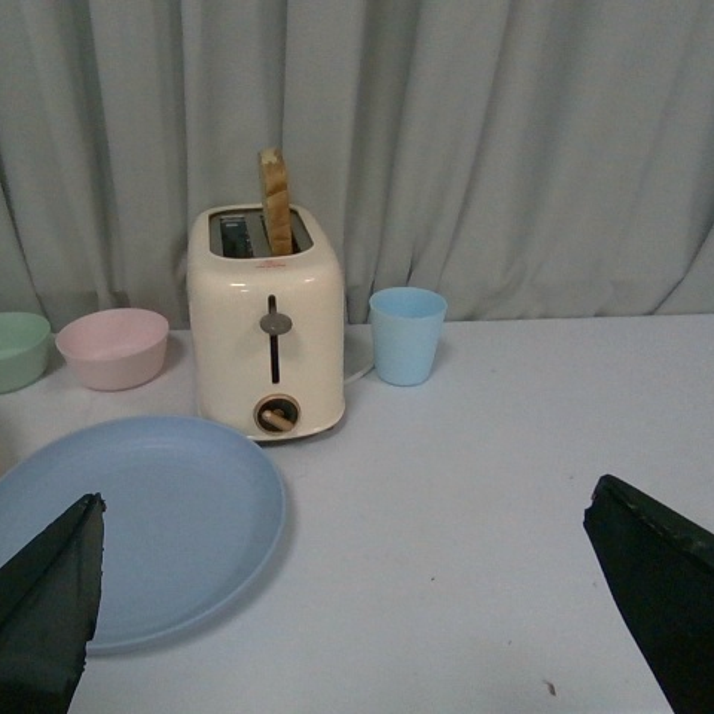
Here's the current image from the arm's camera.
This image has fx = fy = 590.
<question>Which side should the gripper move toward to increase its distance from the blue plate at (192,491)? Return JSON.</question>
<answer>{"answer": "right"}</answer>
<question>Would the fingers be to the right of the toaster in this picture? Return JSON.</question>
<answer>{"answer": true}</answer>
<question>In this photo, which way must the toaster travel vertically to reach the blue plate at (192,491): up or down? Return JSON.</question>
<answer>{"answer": "down"}</answer>
